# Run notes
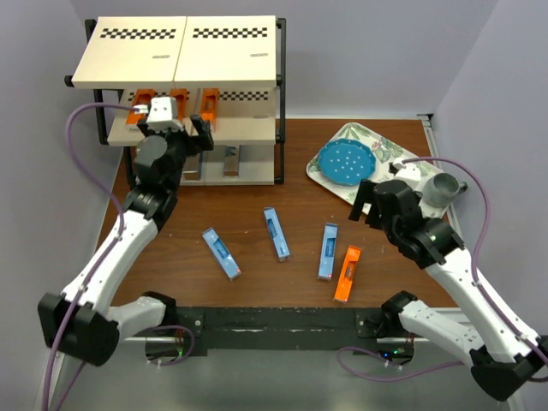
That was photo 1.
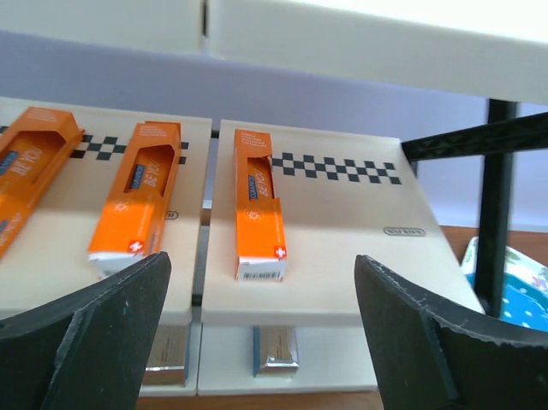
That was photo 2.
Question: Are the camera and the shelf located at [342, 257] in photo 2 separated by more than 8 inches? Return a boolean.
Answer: true

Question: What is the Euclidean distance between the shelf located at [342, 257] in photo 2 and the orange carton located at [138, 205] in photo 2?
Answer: It's about 6.7 inches.

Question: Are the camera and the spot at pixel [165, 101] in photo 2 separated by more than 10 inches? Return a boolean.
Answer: true

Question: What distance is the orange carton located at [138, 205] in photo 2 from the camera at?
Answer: It's about 9.7 inches away.

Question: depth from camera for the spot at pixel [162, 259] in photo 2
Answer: The depth is 5.5 inches.

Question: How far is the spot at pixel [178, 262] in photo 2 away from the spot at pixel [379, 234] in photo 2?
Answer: Close to 7.2 inches.

